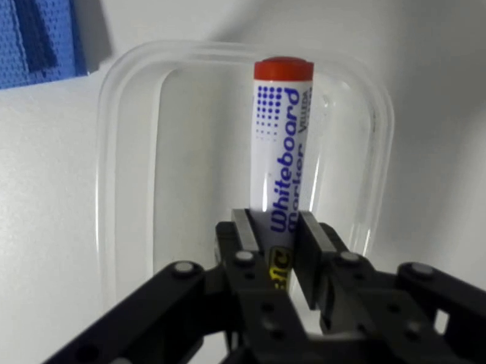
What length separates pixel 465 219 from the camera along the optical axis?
248 millimetres

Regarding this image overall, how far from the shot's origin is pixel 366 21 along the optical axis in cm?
21.3

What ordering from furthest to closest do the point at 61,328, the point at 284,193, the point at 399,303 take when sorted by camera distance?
1. the point at 61,328
2. the point at 284,193
3. the point at 399,303

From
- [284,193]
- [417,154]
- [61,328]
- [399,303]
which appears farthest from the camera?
[61,328]

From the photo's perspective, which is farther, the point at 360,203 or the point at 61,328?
the point at 61,328

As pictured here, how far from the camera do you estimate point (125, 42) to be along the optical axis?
0.705 feet

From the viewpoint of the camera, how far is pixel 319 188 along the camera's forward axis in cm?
24.2

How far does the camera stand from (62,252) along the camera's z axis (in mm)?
255

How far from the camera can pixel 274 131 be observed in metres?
0.149

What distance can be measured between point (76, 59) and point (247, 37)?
0.082 meters

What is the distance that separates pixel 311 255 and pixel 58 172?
0.157 meters

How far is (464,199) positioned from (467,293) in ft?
0.448

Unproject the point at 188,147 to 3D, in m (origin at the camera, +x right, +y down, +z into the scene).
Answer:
(-0.029, -0.018, 0.234)

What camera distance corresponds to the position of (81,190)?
0.242m

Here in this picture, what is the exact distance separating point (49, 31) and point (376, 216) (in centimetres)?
19.2

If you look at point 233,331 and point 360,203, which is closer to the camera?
point 233,331

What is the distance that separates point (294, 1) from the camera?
0.210m

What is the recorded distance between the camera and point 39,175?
23.9 centimetres

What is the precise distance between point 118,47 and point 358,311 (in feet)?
0.554

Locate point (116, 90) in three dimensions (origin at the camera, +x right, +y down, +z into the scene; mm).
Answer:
(-65, -47, 223)

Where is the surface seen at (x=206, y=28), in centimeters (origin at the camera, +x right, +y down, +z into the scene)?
(-1.7, -7.3, 21.3)

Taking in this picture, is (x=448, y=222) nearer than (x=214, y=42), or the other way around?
(x=214, y=42)

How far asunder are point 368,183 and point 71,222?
0.165 metres
